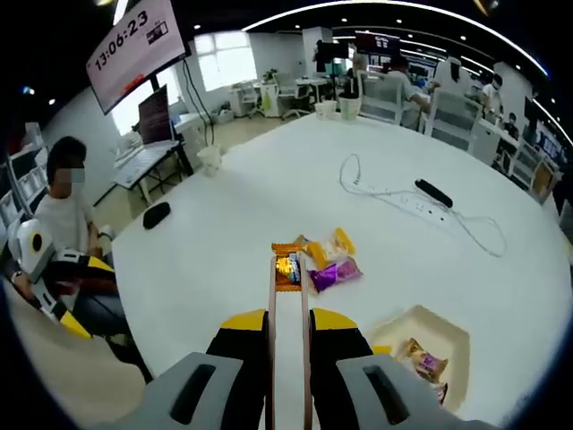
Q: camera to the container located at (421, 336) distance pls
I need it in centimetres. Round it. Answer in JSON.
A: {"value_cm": 18}
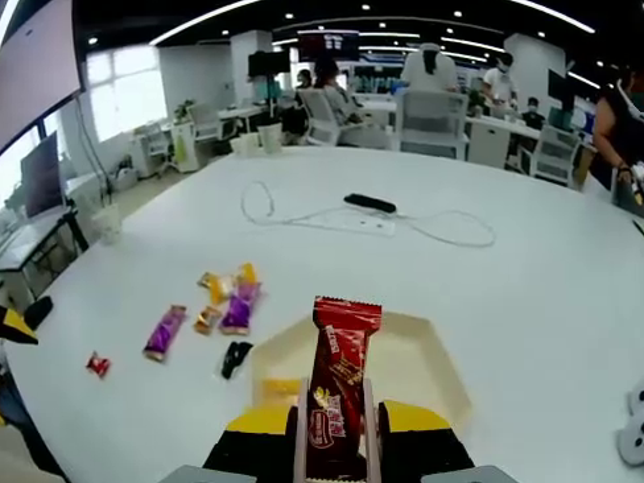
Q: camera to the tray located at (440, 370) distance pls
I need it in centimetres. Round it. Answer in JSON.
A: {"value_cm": 24}
